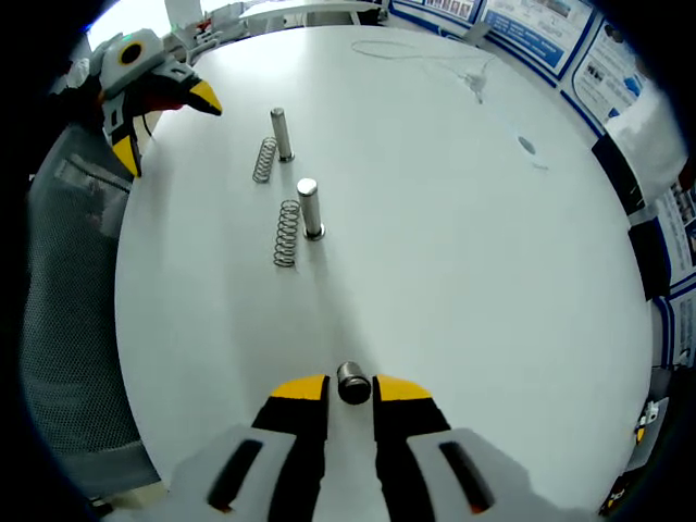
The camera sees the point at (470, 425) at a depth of 13.7 centimeters.
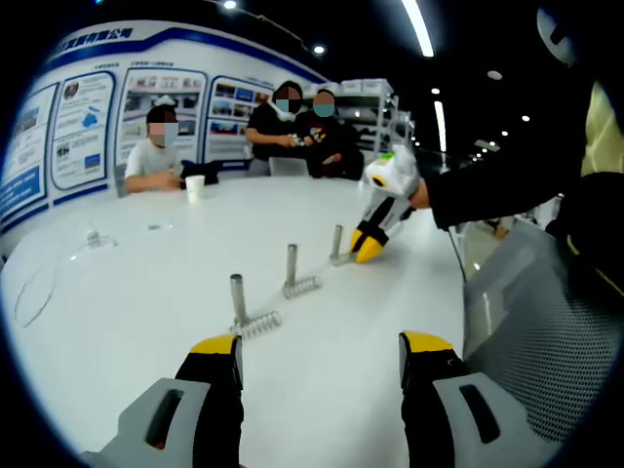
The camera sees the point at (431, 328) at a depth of 21.3 centimeters.
